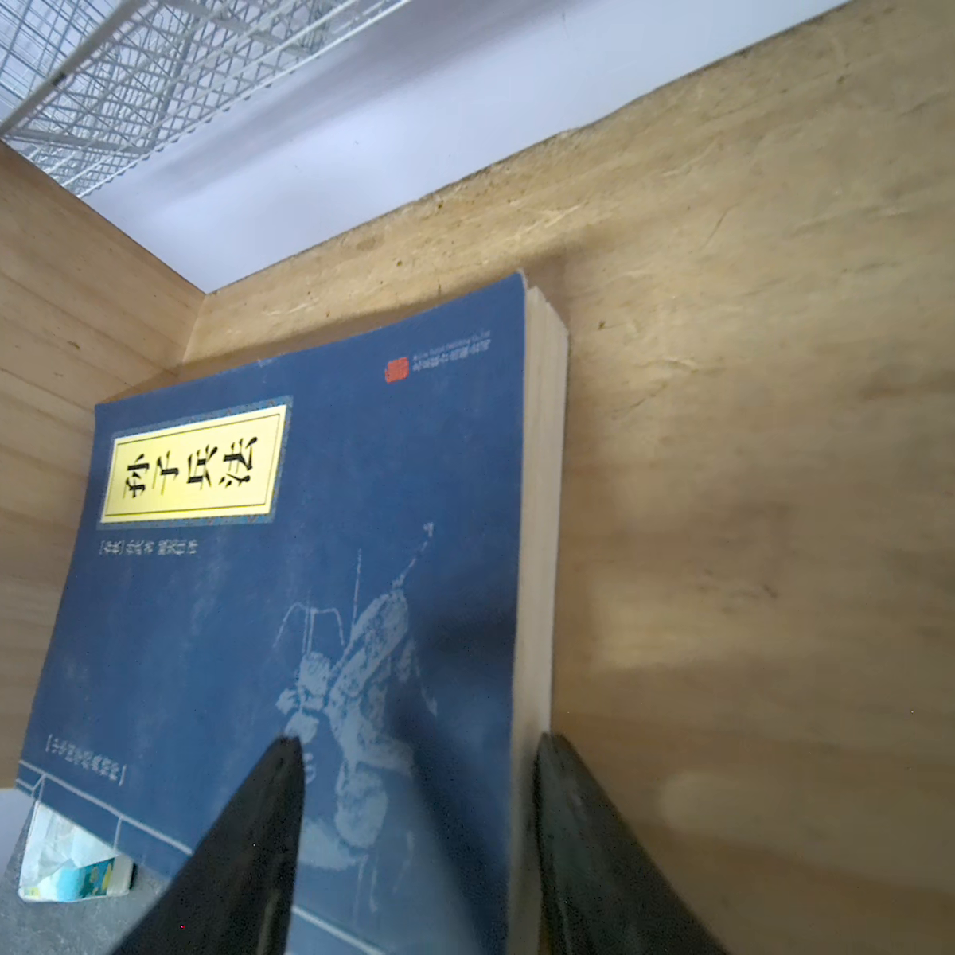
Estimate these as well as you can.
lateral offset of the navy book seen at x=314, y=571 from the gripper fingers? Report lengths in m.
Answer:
Left 0.022 metres.
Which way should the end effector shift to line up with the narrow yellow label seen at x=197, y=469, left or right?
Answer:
Left.
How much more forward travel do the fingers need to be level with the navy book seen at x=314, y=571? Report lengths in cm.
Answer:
3.9 centimetres.
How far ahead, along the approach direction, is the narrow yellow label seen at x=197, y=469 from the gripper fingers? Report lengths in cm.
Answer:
8.4 centimetres.
